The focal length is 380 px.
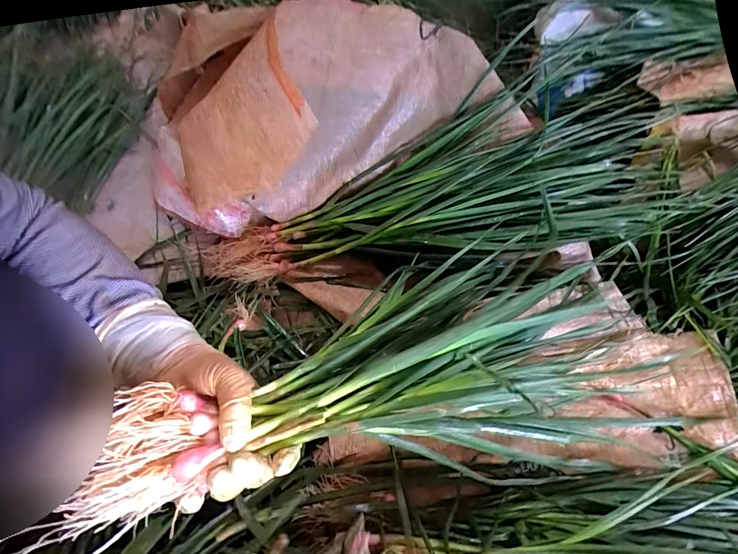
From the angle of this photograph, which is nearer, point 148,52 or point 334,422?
point 334,422

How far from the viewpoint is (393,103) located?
60.3cm

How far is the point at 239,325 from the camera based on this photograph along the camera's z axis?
485 millimetres

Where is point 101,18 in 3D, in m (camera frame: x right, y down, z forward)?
(-0.607, -0.586, 0.862)

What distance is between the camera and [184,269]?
1.954 feet

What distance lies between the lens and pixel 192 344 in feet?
1.030

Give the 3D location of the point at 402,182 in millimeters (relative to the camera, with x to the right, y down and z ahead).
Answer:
(52, -147, 591)

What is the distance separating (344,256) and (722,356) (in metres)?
0.530

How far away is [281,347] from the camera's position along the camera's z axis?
544 mm

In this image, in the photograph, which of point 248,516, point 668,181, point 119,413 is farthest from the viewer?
point 668,181

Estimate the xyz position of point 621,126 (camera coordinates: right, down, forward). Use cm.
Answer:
(38.6, -23.1, 58.3)

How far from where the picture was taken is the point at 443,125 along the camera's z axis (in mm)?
598

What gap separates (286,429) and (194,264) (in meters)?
0.411

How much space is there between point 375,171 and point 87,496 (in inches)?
20.35

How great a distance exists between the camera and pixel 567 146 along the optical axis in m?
0.569

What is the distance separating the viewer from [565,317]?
0.430 metres

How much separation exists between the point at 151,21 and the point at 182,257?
0.571 metres

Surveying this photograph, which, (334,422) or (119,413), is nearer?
(119,413)

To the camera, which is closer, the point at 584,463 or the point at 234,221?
the point at 584,463

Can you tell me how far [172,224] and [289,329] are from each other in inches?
10.50

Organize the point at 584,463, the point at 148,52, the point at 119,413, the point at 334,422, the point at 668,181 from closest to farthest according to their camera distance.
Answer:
the point at 119,413 → the point at 334,422 → the point at 584,463 → the point at 668,181 → the point at 148,52

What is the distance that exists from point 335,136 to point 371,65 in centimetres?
11.8

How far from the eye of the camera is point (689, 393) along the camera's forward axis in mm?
513
